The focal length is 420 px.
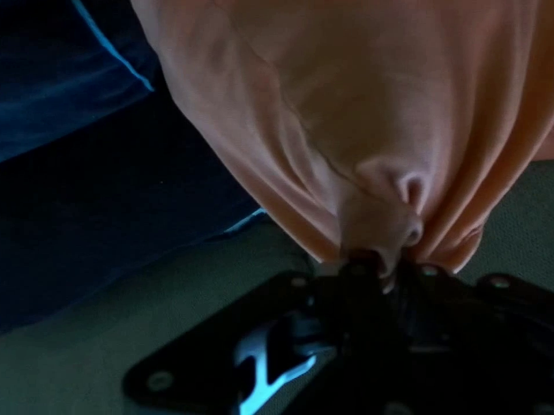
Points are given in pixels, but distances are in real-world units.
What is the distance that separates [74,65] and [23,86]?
4.2 centimetres

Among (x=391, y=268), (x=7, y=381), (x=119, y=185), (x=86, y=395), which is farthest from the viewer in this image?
(x=7, y=381)

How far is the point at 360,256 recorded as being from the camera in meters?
0.140

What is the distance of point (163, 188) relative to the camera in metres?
0.409

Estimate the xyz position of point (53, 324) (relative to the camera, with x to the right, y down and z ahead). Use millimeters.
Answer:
(-316, 166, 610)

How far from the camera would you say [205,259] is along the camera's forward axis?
1.777ft

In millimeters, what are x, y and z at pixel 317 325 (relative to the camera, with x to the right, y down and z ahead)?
(12, 34, 122)

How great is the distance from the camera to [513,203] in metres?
0.383

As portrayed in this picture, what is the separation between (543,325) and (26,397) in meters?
0.662

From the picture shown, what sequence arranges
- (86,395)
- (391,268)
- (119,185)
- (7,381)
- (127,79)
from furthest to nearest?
(7,381) → (86,395) → (119,185) → (127,79) → (391,268)

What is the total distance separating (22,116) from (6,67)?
49mm

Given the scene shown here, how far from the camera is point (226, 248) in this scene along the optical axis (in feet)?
1.764

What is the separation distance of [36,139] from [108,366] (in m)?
0.294

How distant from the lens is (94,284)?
0.470 metres

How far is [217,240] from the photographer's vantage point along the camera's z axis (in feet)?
1.764

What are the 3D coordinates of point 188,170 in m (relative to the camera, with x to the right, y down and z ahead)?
(-0.084, -0.035, 0.404)

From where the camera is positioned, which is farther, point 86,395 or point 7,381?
point 7,381

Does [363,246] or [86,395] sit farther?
[86,395]

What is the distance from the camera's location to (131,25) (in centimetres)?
34.1

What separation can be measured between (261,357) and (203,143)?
1.023 feet

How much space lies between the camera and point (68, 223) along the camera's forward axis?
16.35 inches

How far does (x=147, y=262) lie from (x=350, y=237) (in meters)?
0.364

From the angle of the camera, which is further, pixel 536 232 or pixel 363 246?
pixel 536 232
